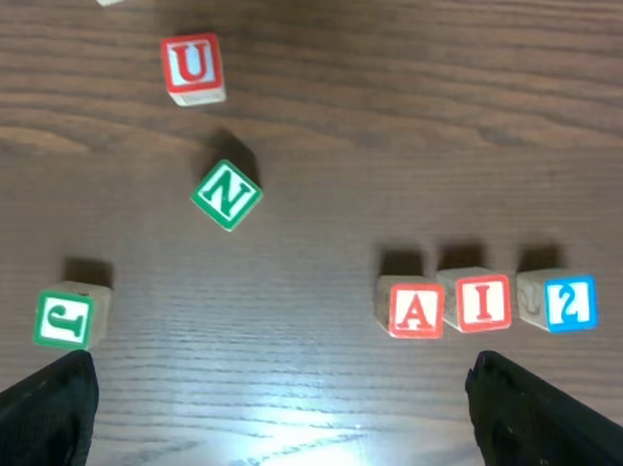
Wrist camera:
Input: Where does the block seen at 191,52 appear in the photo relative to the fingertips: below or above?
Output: above
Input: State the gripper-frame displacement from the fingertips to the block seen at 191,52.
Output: left 4.7 cm, up 4.8 cm, forward 18.2 cm
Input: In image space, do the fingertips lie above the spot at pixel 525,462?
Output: yes
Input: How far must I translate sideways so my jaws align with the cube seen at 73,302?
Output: left 11.1 cm
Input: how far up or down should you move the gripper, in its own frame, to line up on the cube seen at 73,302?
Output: down 7.4 cm
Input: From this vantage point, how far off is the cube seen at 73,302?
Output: ~24.1 cm
